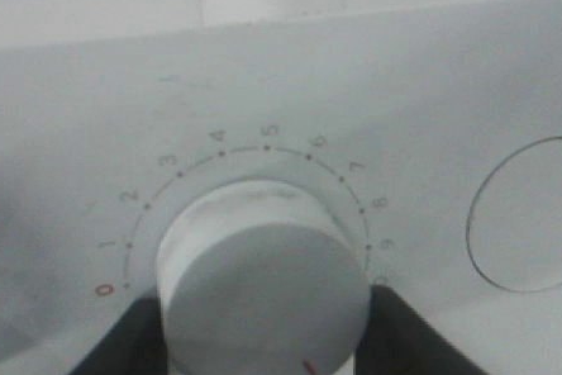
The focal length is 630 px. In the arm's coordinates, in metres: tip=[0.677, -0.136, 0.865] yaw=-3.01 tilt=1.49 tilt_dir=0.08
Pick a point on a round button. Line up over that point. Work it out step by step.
Round button: pixel (544, 216)
Spot straight below the gripper: (248, 338)
Offset right in the image ≈ -0.011 m (measured parallel to the ground, though from here the point appears right of the landing spot)
Offset up in the image ≈ 0.020 m
Image right, in the arm's axes = (cos(yaw), sin(yaw)) = (cos(-3.01), sin(-3.01)) = (-0.991, -0.131)
Image up, in the arm's axes = (-sin(yaw), cos(yaw)) = (0.131, -0.991)
Move = offset right × image right + offset up × image up = -0.011 × (-0.991, -0.131) + 0.020 × (0.131, -0.991) = (0.014, -0.018) m
New position = tip + move = (0.677, -0.136) + (0.014, -0.018) = (0.691, -0.154) m
Length of the move = √(0.014² + (-0.018)²) = 0.023 m
Already lined up (within 0.02 m)? 0.023 ≥ 0.02, so no
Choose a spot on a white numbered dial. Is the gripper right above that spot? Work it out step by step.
White numbered dial: pixel (260, 279)
Spot straight below the gripper: (248, 338)
Offset right in the image ≈ 0.010 m
Offset up in the image ≈ 0.018 m
Image right, in the arm's axes = (cos(yaw), sin(yaw)) = (cos(-3.01), sin(-3.01)) = (-0.991, -0.131)
Image up, in the arm's axes = (-sin(yaw), cos(yaw)) = (0.131, -0.991)
Move = offset right × image right + offset up × image up = 0.010 × (-0.991, -0.131) + 0.018 × (0.131, -0.991) = (-0.008, -0.019) m
New position = tip + move = (0.677, -0.136) + (-0.008, -0.019) = (0.669, -0.155) m
Length of the move = √((-0.008)² + (-0.019)²) = 0.021 m
Lined up (within 0.02 m)? 0.021 ≥ 0.02, so no
